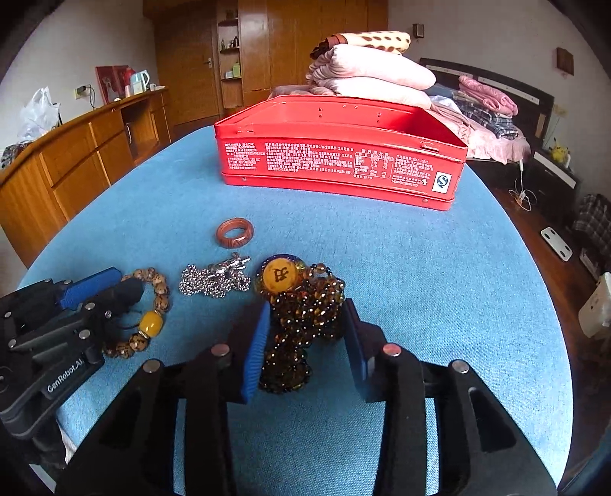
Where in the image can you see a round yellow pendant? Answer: (280,276)
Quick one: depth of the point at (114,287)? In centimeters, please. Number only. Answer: 11.2
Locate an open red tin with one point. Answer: (336,160)
